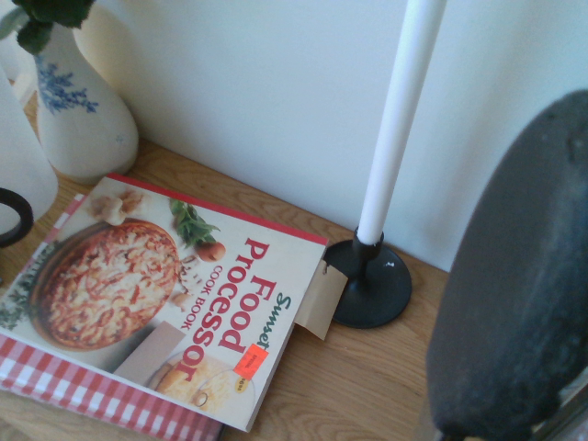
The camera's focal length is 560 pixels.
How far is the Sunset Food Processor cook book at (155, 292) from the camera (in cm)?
58.5
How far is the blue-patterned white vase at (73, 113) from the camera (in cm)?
61.3
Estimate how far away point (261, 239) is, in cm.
58.8
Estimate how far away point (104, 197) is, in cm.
62.3
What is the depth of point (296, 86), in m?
0.513
